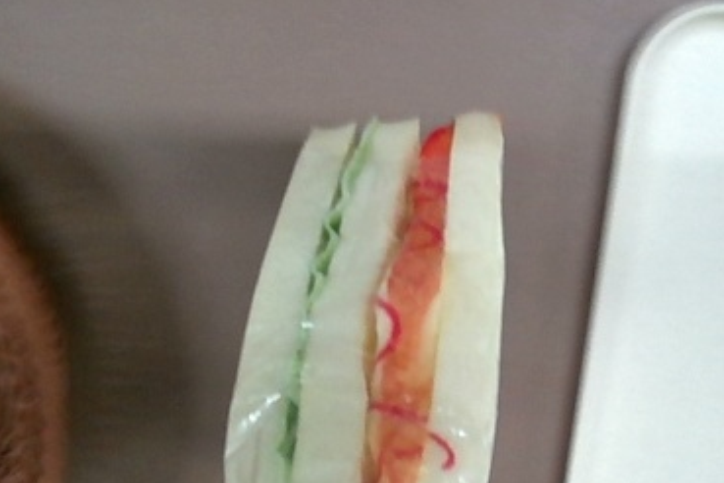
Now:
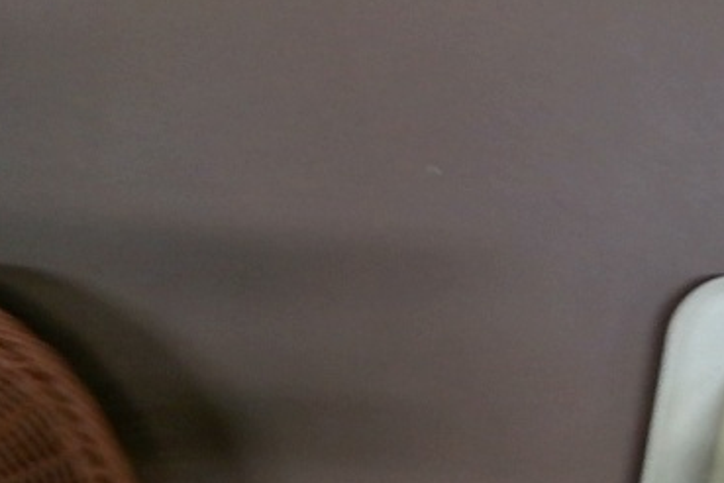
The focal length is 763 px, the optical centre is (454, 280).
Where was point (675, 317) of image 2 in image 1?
[635, 61]
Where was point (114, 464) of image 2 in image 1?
out of view
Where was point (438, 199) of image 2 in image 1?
out of view
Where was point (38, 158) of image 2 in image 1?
out of view
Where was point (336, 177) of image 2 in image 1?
out of view
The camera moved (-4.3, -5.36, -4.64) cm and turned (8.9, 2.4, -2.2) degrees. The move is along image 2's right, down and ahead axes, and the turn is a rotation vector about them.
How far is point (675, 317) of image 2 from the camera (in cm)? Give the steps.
Match in image 1: (635, 61)
Lens distortion: small
Corrected for the turn = (635, 61) rotated by (-8.9, -2.4, 2.2) degrees = (602, 192)
Disparity in y = 192 - 317 = -125 px
Pixels from centre = 192 - 280 = -88 px
Depth = (focal length · move down - pixels from centre · move ahead) / disparity = (763 · (-5.36) - (-88) · (-4.64)) / (-125) = (-4089.68 - 408.32) / (-125) = -4498 / (-125) = 36.0 cm
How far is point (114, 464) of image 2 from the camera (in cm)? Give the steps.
Match in image 1: out of view, so can't triangulate
Depth ≈ 33.2 cm
